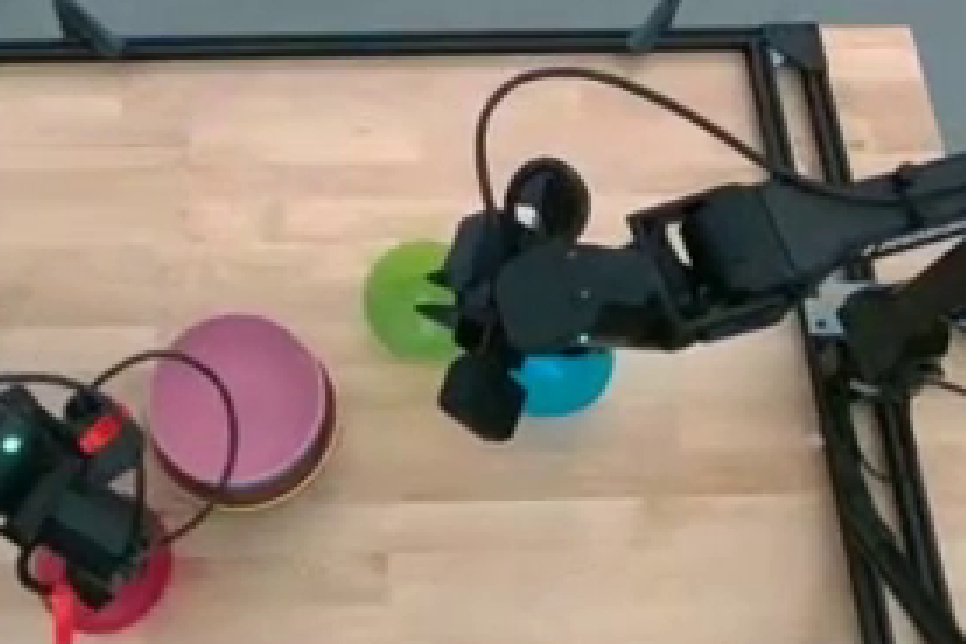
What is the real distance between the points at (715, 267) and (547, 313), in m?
0.099
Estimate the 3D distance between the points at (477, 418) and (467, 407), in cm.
1.1
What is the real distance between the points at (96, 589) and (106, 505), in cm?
12.2
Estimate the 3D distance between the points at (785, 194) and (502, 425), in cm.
22.7
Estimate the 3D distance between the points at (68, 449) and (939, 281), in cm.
64.7
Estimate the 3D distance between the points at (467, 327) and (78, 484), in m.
0.286
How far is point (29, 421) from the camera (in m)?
0.716
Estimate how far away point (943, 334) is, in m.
0.883
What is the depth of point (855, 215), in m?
0.629
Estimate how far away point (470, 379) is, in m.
0.709
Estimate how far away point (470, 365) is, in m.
0.712
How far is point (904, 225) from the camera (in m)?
0.624
